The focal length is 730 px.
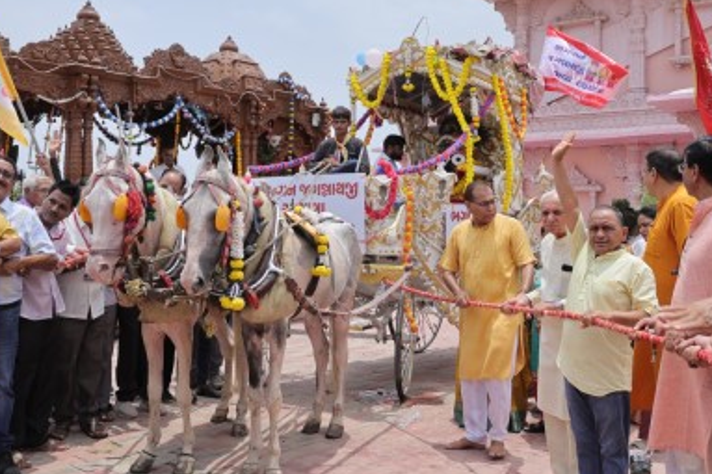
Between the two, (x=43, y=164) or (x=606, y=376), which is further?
(x=43, y=164)

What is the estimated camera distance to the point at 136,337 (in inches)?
266

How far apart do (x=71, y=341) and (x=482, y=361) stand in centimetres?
313

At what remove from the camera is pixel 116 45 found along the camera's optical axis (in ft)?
42.2

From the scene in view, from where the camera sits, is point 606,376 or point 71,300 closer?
point 606,376

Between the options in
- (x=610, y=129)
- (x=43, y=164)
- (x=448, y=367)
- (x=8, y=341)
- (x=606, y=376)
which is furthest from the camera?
(x=610, y=129)

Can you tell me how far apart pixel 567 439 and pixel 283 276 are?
2089mm

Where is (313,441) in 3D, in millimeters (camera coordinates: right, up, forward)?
(-345, -1644, 5996)

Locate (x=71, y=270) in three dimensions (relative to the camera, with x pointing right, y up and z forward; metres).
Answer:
(-2.19, -0.26, 5.68)

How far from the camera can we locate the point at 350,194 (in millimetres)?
7028

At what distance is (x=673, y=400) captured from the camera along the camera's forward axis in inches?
136

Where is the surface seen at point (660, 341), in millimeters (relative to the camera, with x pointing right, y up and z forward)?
(1088, -370, 2640)

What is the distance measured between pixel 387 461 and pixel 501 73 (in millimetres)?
4027

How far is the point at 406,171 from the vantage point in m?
7.21

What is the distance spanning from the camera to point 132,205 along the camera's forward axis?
186 inches

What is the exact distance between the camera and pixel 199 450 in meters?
5.71

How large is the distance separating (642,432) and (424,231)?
269 centimetres

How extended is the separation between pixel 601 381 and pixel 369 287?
3.77 metres

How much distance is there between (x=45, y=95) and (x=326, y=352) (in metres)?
8.01

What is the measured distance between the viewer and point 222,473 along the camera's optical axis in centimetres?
518

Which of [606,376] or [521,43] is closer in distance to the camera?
[606,376]

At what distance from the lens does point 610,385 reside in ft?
12.7

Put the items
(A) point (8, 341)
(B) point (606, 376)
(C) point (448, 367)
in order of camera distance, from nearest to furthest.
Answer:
(B) point (606, 376) → (A) point (8, 341) → (C) point (448, 367)
